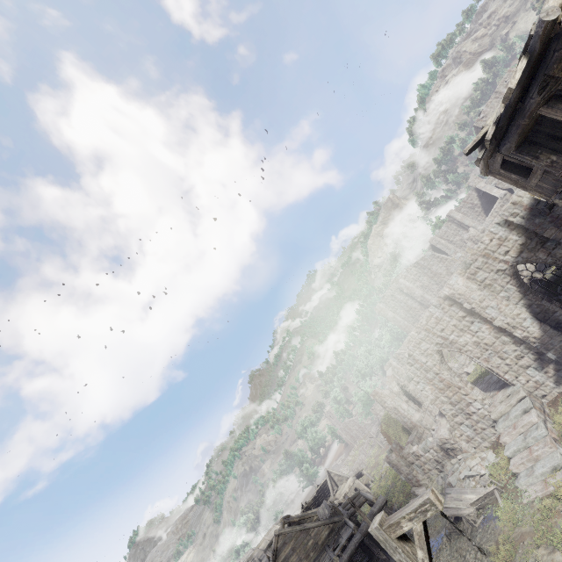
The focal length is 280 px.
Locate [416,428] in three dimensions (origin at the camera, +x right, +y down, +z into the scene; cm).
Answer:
(1208, 1317, 2502)

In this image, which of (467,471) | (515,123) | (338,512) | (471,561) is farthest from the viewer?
(338,512)

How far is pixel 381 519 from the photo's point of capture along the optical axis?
457cm

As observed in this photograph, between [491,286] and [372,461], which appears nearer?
[491,286]

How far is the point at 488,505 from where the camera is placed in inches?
567

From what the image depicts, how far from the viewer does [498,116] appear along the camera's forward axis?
7691 millimetres

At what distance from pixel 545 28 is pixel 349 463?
87703mm

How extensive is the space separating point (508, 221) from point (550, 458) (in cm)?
1113

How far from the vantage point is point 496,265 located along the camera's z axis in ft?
50.1

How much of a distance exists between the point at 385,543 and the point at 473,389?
16.9 metres

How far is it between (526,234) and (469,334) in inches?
245

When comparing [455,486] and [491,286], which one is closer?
[491,286]

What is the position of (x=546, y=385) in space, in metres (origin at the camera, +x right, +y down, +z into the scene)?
(14.25, 5.58, 15.07)

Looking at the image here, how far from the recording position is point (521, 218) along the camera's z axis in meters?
13.9

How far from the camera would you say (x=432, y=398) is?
1911cm

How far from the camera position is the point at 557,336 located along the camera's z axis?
14.1m

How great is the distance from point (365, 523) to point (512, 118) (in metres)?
25.2

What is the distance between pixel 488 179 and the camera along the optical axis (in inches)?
1345

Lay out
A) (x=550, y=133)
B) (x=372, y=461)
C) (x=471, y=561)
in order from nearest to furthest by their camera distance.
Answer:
(x=550, y=133), (x=471, y=561), (x=372, y=461)

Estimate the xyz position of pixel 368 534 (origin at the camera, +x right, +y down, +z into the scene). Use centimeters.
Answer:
(660, 1914, 2123)

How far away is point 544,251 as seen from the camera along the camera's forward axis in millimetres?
13906

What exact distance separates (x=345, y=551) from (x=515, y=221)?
76.8 feet
